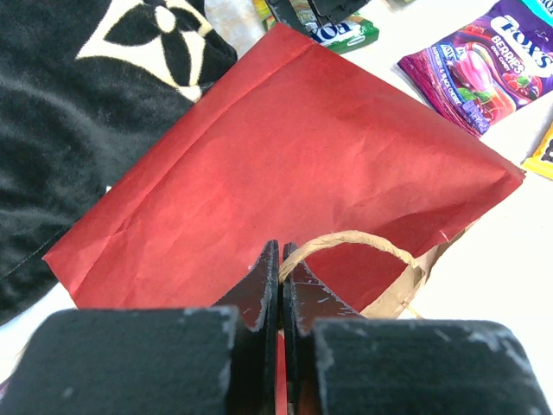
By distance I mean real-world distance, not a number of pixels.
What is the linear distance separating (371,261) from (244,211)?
0.340 ft

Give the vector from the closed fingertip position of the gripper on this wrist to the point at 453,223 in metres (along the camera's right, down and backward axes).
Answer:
(0.097, -0.010, -0.041)

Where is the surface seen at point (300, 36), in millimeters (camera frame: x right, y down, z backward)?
(18, -159, -312)

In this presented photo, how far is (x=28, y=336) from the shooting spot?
375 millimetres

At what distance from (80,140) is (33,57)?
74 millimetres

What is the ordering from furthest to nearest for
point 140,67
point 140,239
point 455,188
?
point 140,67 > point 140,239 > point 455,188

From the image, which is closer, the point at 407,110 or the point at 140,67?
the point at 407,110

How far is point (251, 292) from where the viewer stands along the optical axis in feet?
0.293

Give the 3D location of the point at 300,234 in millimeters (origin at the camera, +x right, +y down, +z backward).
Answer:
(14, 19, -237)

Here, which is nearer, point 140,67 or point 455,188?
point 455,188

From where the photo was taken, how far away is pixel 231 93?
298 millimetres

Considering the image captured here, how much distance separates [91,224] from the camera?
28.2cm

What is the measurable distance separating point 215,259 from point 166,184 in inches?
3.02

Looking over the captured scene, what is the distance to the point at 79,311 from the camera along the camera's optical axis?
0.034 m

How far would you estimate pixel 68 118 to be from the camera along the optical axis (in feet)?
0.958

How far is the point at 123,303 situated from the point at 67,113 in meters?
0.169

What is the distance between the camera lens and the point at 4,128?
27.6cm

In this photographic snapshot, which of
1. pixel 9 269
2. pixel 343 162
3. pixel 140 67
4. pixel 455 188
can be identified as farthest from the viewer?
pixel 9 269

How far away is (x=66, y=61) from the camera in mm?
272

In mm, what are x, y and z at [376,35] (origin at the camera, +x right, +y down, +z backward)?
(122, -221, -429)

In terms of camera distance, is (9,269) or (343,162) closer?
(343,162)

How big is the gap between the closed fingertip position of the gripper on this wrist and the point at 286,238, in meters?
0.090

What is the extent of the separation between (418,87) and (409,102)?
191 mm

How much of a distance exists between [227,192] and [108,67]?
0.498 feet

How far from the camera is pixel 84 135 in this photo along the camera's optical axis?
30.9 centimetres

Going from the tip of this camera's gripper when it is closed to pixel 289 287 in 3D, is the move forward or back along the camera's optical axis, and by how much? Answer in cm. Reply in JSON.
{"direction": "back", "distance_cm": 5.5}

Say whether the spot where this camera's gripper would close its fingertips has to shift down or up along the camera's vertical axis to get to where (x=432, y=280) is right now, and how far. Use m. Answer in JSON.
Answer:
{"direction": "down", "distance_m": 0.060}
